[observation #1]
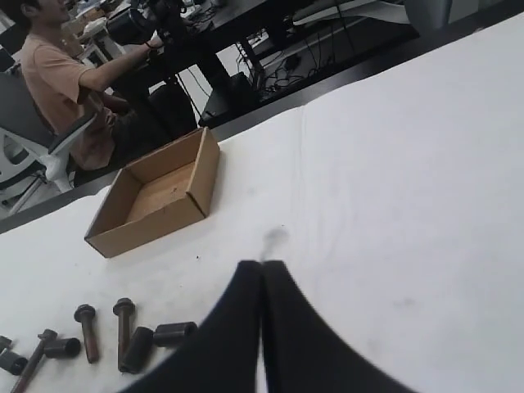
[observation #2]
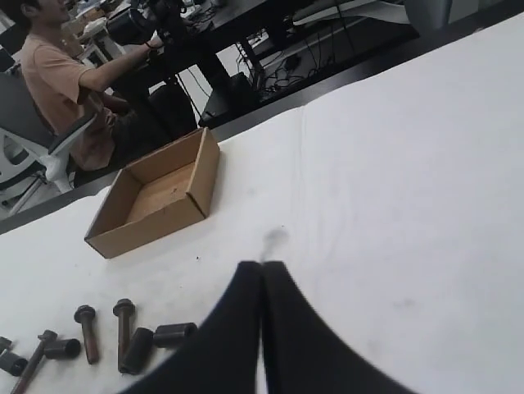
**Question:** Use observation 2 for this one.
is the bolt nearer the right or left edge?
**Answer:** Left

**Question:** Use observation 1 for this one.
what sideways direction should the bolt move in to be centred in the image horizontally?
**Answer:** Right

